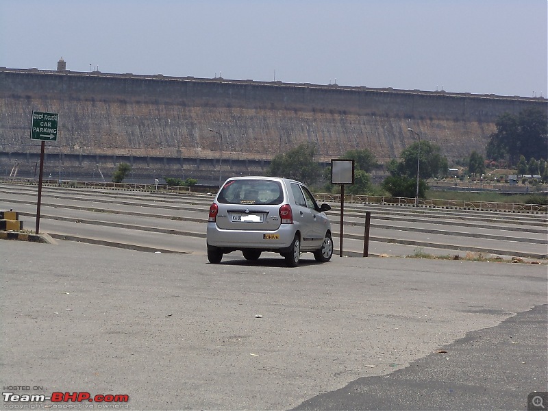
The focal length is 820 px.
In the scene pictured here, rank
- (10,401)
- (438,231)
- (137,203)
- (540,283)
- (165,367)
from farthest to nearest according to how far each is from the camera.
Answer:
(137,203), (438,231), (540,283), (165,367), (10,401)

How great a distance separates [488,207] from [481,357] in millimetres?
63987

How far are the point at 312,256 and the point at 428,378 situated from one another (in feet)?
42.2

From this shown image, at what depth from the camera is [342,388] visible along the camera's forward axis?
19.4 ft

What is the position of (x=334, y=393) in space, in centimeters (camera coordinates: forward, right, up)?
(579, 43, -133)

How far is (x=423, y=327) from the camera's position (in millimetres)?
8758

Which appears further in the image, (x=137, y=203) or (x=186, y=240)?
(x=137, y=203)

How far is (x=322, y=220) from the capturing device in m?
16.8

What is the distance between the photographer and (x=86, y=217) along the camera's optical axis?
1404 inches

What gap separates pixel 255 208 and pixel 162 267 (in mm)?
2041

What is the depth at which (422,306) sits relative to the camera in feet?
34.1

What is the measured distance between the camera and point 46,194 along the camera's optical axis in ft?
193

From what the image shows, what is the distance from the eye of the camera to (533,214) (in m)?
62.5

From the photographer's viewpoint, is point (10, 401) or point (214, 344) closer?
point (10, 401)

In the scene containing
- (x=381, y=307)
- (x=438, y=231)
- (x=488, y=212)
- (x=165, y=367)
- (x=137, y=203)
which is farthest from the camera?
(x=488, y=212)

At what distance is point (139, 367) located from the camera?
6270 millimetres

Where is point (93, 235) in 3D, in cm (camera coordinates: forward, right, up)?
(2505, -553, -93)

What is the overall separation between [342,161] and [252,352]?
13750 mm

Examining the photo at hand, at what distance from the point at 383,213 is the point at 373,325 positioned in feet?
140

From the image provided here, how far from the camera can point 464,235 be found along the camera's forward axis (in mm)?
32781

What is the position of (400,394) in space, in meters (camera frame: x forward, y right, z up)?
(5.81, 0.90, -1.34)

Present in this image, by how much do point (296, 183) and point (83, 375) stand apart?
10461 mm

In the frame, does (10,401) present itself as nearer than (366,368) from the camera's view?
Yes
